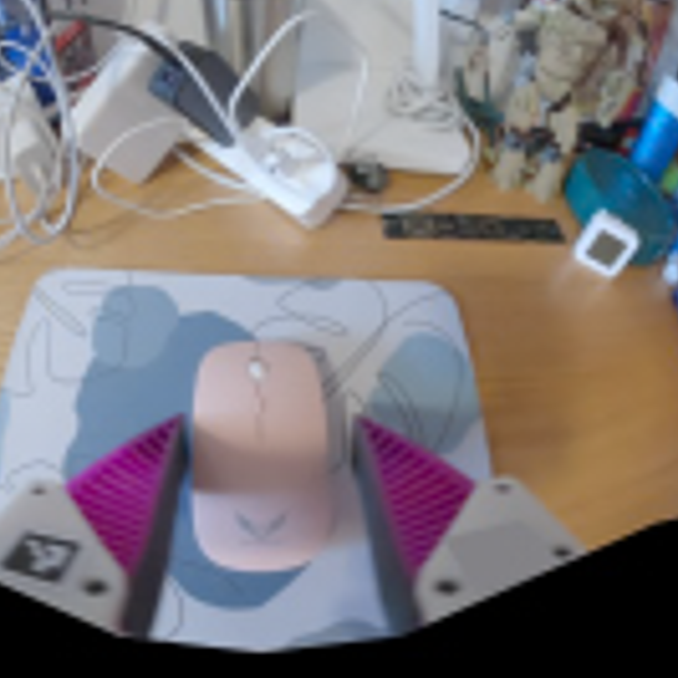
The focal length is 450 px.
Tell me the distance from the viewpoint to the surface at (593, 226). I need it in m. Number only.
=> 0.292
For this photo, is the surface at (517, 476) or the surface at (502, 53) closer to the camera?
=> surface at (517, 476)
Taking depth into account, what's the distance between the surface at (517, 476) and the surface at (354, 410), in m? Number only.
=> 0.102
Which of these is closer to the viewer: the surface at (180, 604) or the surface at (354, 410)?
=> surface at (180, 604)
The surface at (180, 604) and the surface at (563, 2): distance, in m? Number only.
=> 0.421
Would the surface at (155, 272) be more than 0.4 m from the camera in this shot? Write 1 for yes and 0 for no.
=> 0
